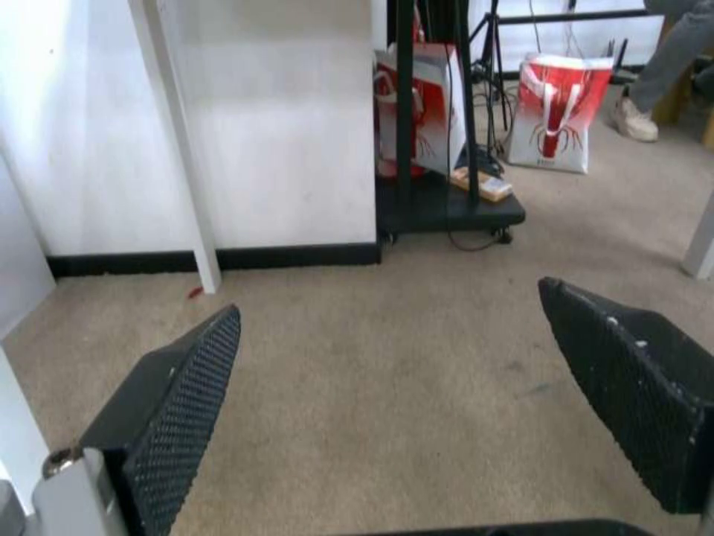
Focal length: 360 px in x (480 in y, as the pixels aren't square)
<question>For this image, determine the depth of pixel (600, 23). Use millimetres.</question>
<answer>2451 mm.</answer>
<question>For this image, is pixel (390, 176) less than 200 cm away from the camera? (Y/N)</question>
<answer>Y.</answer>
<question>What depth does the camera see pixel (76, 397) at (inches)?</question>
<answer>26.9 in.</answer>
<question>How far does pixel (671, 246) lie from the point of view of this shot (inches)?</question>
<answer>38.6 in.</answer>
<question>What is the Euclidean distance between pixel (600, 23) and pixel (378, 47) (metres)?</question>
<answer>2.130 m.</answer>
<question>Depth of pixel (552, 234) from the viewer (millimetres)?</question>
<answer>1043 mm.</answer>
